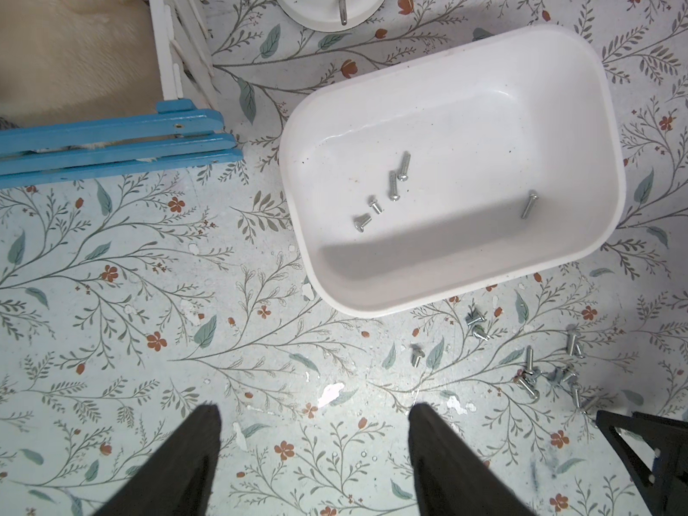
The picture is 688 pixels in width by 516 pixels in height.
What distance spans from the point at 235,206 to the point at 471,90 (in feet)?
0.778

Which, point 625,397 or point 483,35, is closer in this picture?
point 483,35

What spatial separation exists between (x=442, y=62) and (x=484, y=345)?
0.780 feet

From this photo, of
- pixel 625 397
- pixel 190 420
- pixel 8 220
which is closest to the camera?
pixel 190 420

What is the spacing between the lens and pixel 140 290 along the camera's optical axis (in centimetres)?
26.6

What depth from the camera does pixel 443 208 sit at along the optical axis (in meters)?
0.281

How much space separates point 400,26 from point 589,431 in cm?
41.2

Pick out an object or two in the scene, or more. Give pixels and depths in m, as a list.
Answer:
- screws (393, 185): 0.273 m

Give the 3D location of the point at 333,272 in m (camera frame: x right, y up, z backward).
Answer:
(-0.013, -0.013, -0.279)

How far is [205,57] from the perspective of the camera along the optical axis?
0.242 metres

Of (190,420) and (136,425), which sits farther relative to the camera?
(136,425)

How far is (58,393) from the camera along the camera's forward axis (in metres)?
0.265

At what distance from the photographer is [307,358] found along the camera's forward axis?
28.5cm

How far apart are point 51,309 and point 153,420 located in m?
0.143

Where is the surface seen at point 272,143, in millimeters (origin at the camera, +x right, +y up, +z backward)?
(-69, 102, -270)

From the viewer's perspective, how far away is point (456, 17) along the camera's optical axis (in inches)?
10.74

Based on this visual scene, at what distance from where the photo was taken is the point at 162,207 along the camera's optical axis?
0.866 ft

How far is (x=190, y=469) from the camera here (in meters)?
0.071
